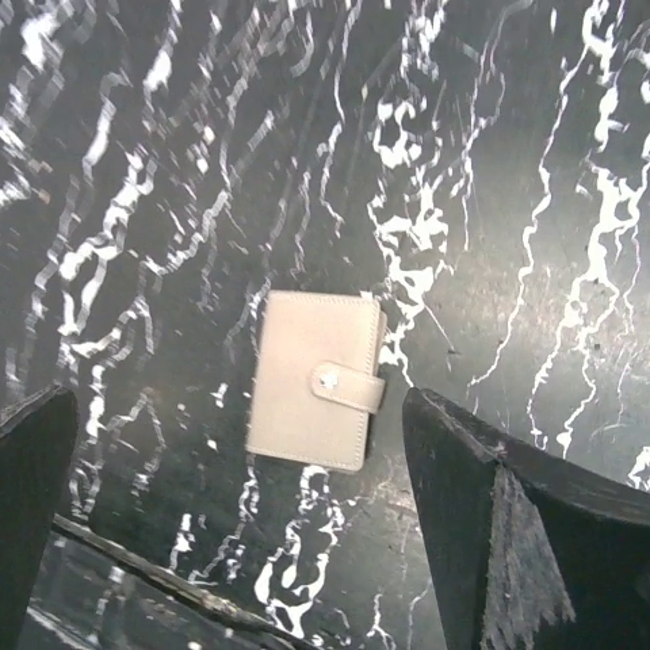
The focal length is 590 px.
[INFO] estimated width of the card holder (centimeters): 8.1
